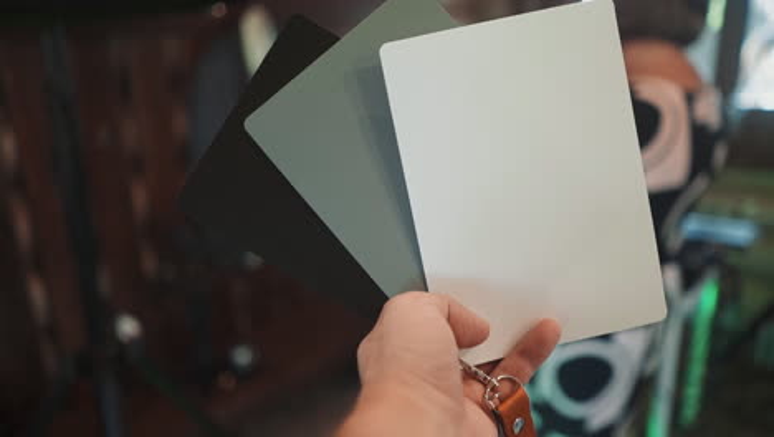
range to the black card seen at 267,196: 40 centimeters
